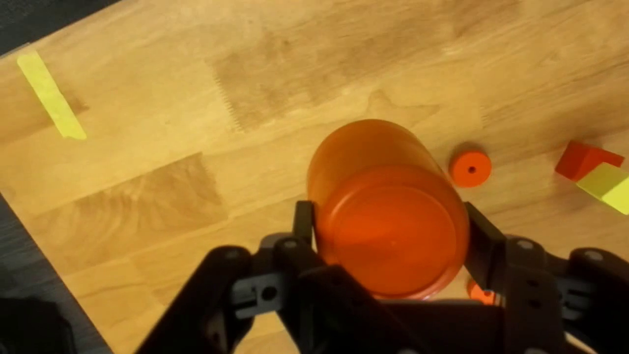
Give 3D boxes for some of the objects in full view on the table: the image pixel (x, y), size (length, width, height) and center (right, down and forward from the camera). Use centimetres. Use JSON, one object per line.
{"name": "red block", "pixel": [579, 159], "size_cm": [4.2, 2.5, 3.0], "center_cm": [24.2, -1.9, 32.4]}

